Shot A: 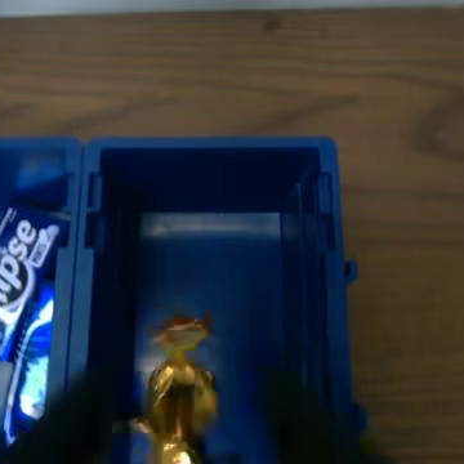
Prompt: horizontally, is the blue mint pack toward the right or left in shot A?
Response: left

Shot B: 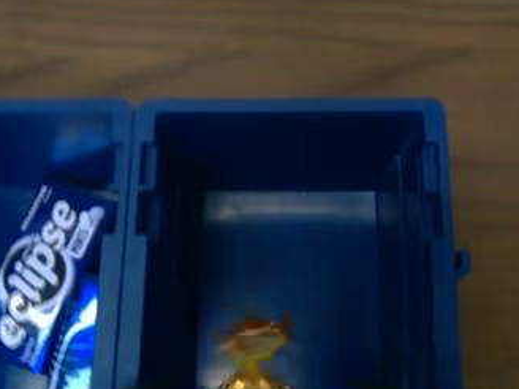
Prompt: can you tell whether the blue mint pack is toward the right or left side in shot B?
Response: left

